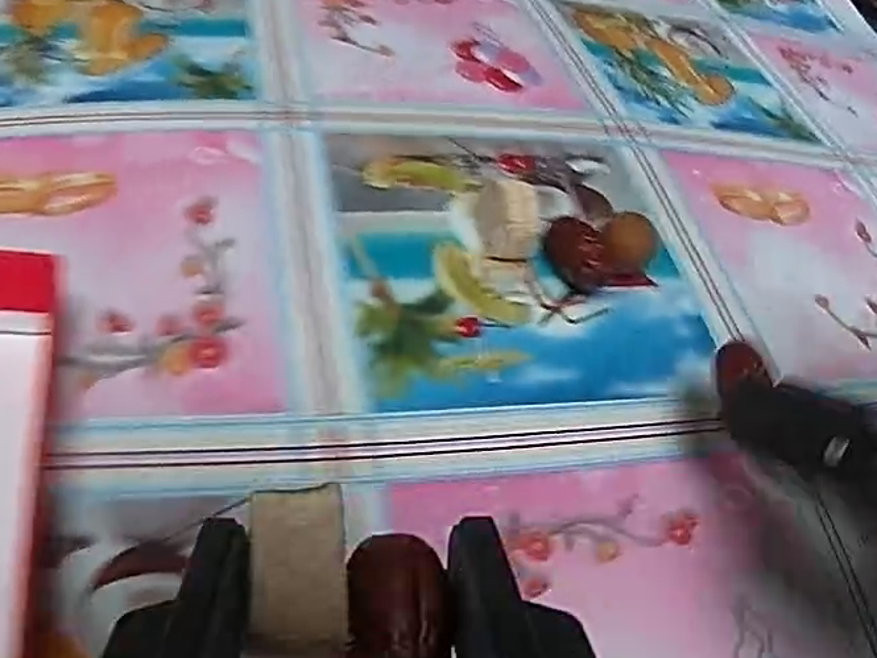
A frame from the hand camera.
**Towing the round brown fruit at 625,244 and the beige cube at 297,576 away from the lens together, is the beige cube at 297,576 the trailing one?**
Yes.

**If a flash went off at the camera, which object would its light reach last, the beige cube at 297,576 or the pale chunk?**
The pale chunk.

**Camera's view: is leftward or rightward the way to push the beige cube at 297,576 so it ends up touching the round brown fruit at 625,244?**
Rightward.

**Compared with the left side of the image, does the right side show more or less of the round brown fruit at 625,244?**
More.

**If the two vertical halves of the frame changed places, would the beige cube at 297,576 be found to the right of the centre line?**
Yes.

